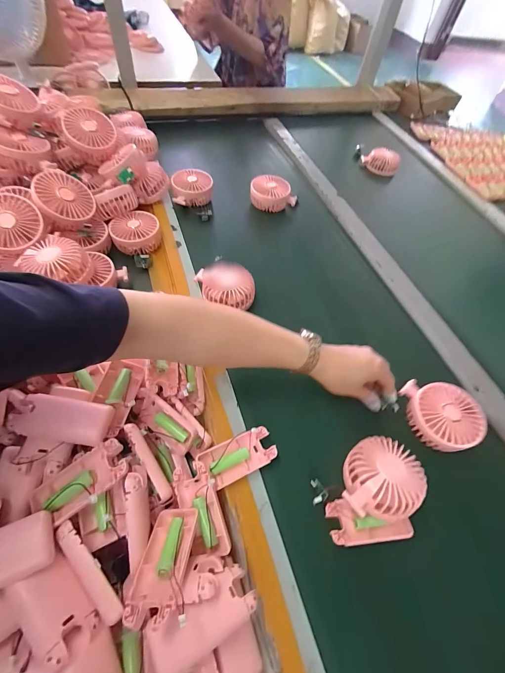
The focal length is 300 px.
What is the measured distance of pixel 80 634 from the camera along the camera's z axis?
0.810 ft

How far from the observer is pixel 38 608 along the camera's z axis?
0.25 metres

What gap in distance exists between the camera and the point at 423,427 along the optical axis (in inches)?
15.54

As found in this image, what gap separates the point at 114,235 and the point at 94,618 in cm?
51.1

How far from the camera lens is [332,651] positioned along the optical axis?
0.38 metres

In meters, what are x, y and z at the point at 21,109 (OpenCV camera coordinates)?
(-0.395, -0.389, 0.509)

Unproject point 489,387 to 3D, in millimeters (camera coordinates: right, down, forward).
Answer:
(367, 78, 459)

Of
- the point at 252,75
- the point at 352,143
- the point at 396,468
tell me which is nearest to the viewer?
the point at 396,468

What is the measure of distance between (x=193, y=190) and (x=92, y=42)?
789mm

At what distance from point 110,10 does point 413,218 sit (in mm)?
1163

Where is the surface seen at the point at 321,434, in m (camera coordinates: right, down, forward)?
(0.101, 0.143, 0.433)

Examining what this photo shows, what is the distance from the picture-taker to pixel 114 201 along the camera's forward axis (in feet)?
1.75

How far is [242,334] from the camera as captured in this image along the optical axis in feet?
1.11

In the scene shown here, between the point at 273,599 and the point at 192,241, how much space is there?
62.3 cm

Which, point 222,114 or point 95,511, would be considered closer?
point 95,511

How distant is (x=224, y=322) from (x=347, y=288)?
0.33 meters

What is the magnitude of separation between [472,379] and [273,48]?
4.330 feet

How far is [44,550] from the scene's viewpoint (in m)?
0.26

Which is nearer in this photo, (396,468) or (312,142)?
(396,468)

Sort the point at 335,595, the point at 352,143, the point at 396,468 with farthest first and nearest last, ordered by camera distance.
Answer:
the point at 352,143
the point at 335,595
the point at 396,468

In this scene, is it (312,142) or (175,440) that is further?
(312,142)

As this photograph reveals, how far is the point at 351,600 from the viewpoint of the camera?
16.27 inches

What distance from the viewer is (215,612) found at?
0.862 ft
